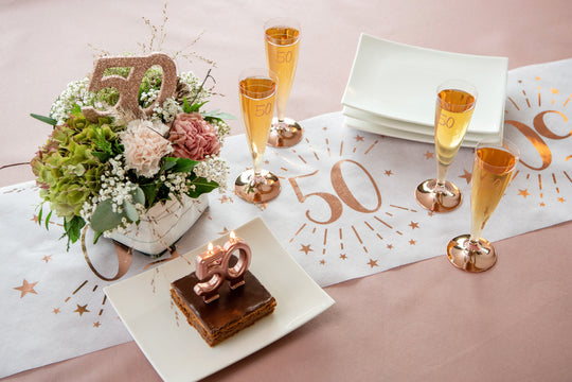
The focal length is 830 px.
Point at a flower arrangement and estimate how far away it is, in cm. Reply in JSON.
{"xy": [128, 153], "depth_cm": 86.1}
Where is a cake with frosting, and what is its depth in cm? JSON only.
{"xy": [221, 293], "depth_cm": 88.0}
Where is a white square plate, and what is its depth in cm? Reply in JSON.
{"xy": [418, 83], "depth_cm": 113.4}
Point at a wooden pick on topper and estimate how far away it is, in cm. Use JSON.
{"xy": [130, 83], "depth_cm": 90.2}
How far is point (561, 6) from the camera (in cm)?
133.9
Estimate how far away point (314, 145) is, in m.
1.103
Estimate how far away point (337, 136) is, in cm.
111.4
